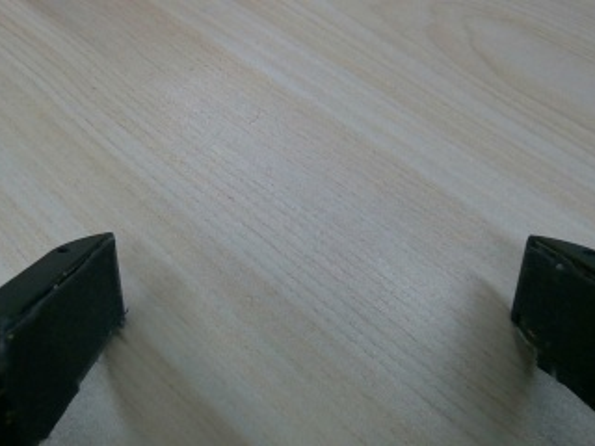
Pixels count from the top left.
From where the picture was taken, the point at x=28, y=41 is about 6 inches away.
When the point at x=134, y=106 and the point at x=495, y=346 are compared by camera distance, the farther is the point at x=134, y=106.
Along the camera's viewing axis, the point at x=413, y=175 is 5 inches out.
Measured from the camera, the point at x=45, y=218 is 5 inches away.
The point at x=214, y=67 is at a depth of 6 inches.
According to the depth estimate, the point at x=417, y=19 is 7 inches from the camera.
